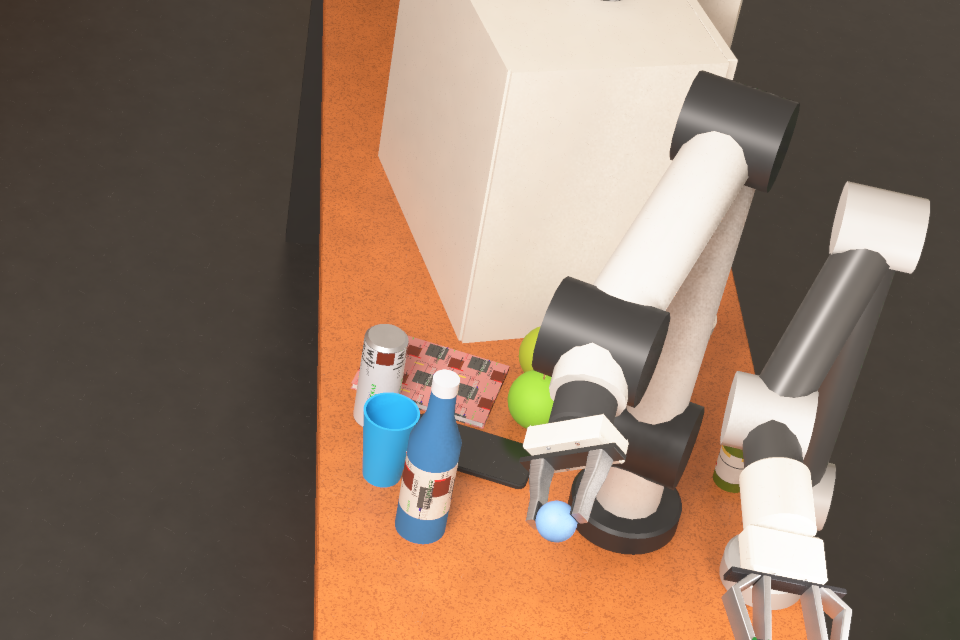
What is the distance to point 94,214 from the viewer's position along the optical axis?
154.29 inches

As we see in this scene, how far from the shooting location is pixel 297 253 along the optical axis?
154.23 inches

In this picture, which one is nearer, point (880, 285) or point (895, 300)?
point (880, 285)

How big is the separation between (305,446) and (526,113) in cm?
114.4

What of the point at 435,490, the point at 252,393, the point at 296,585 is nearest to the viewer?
the point at 435,490

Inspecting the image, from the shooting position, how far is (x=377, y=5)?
11.027ft

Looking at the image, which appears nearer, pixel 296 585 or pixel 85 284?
pixel 296 585

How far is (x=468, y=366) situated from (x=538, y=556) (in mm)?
325

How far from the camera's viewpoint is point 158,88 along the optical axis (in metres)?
4.26

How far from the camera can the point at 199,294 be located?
378.6 cm

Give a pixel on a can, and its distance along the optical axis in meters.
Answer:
(380, 364), 2.528 meters

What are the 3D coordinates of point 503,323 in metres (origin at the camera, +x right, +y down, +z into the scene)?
(0.030, 0.005, 2.752)

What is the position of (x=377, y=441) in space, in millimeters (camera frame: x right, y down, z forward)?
(-119, 142, 2473)

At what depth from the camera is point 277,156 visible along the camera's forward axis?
4.14m

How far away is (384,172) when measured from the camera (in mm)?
3018

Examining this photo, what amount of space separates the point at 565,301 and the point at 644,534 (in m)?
0.46

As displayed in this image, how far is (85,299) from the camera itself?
3731mm

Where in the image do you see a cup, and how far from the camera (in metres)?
(387, 437), 2.463 metres

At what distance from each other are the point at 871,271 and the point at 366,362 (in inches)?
26.50
